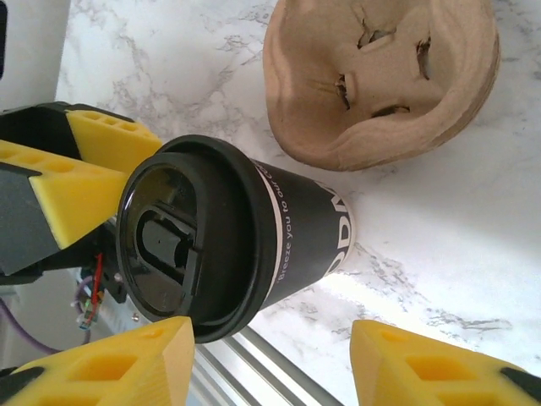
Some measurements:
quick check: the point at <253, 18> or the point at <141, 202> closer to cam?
The point at <141, 202>
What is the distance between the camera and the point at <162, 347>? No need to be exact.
72 mm
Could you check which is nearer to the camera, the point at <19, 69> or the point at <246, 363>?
The point at <246, 363>
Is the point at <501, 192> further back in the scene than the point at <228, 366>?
No
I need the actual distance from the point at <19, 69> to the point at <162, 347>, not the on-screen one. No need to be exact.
672 mm
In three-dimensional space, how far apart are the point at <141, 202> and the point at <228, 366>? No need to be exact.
200 mm
